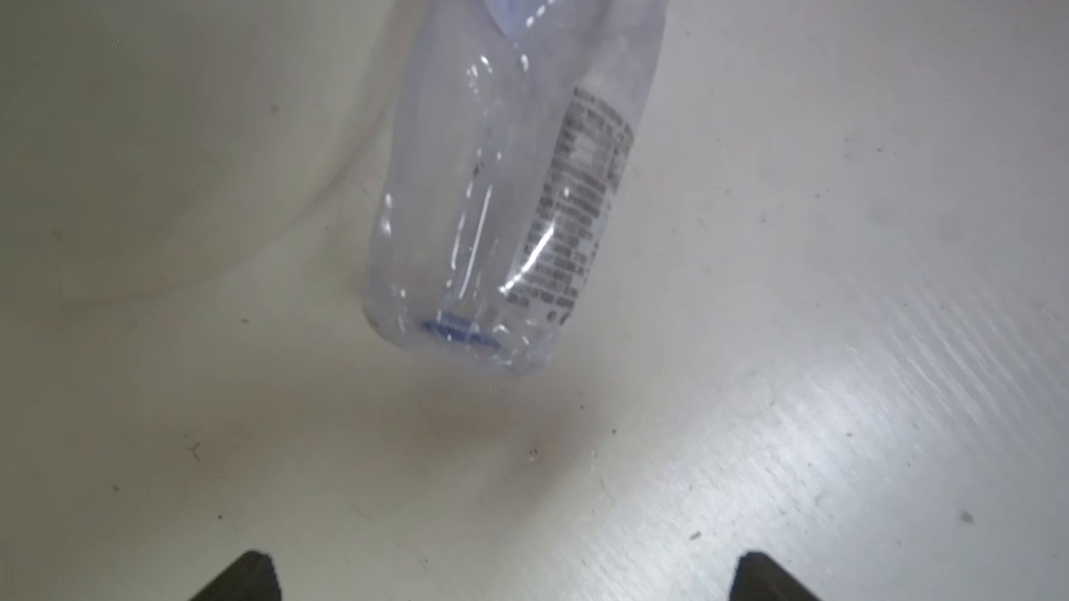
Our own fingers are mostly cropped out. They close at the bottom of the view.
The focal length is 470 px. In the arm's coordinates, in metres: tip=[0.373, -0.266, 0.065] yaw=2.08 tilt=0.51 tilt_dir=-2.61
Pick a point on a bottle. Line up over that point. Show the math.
Bottle: pixel (523, 243)
Going straight down, the gripper lands at: (507, 495)
Gap right in the picture ~ 0.003 m
Gap up in the picture ~ 0.063 m
Picture right, in the arm's axes = (cos(yaw), sin(yaw)) = (cos(2.08), sin(2.08)) = (-0.487, 0.873)
Picture up, in the arm's axes = (-sin(yaw), cos(yaw)) = (-0.873, -0.487)
Move = gap right * picture right + gap up * picture up = 0.003 * (-0.487, 0.873) + 0.063 * (-0.873, -0.487) = (-0.056, -0.028) m
Goal = tip + move = (0.373, -0.266) + (-0.056, -0.028) = (0.317, -0.294) m
Distance to move = sqrt((-0.056)**2 + (-0.028)**2) = 0.063 m
Lined up to begin with (within 0.02 m)? 0.063 >= 0.02, so no
